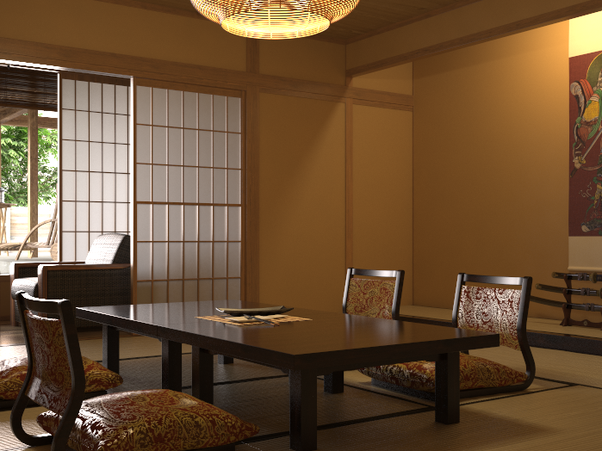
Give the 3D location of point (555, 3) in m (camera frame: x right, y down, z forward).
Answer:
(1.67, -1.46, 5.16)

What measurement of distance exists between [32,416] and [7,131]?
58.6ft

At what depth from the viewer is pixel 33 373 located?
2.59 metres

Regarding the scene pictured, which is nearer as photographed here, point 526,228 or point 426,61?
point 526,228

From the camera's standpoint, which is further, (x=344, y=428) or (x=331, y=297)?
(x=331, y=297)

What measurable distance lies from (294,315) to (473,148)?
361cm

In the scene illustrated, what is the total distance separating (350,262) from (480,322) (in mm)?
2937

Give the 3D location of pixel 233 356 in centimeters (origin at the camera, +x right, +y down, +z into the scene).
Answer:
(-26, 52, 299)

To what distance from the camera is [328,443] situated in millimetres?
2712

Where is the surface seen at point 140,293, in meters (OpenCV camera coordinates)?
(-1.78, 0.75, 8.39)

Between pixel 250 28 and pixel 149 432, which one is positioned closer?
pixel 149 432

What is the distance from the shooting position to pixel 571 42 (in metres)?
6.00

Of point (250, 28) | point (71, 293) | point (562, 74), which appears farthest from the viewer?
point (562, 74)

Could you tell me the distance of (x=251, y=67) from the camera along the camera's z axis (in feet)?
20.5

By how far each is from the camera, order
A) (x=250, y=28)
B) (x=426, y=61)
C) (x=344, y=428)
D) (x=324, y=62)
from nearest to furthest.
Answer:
(x=344, y=428), (x=250, y=28), (x=324, y=62), (x=426, y=61)

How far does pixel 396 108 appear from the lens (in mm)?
7230

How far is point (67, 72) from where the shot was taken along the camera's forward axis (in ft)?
23.1

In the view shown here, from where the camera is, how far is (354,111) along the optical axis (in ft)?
22.7

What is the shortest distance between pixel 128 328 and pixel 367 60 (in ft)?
12.9

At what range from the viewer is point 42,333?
2.38 metres

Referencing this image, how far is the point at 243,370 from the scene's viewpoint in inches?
165

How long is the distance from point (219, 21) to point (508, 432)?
216cm

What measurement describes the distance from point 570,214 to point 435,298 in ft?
5.19
